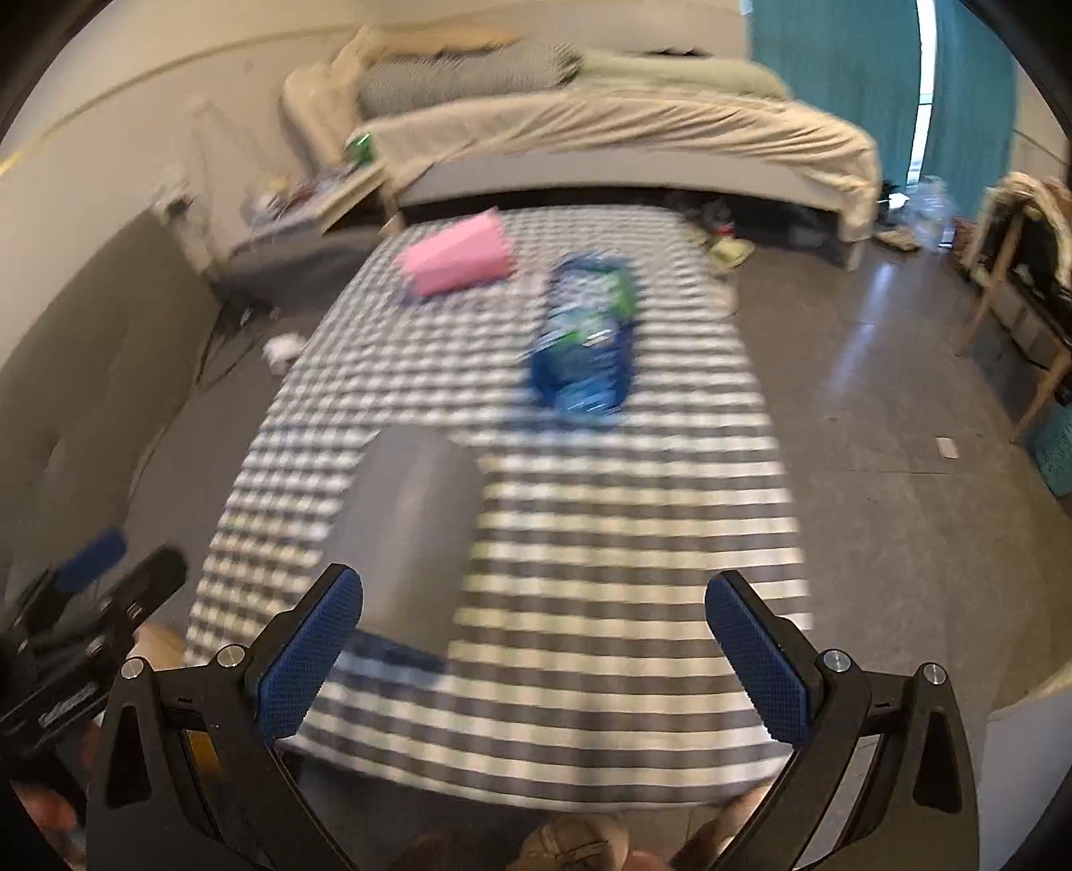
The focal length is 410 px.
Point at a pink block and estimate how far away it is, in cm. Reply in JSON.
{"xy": [470, 252], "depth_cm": 34.5}
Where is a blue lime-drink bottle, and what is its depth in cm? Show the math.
Location: (582, 349)
Opposite edges: (538, 332), (633, 340)
Size in the image = √((633 − 538)² + (340 − 332)²) = 95 px
Physical size ≈ 5.5 cm
Depth = focal length × physical size / size in the image = 410 × 5.5 / 95 = 23.7 cm
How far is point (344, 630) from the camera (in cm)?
9.3
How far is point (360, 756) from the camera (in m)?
0.155
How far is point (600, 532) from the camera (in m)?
0.218
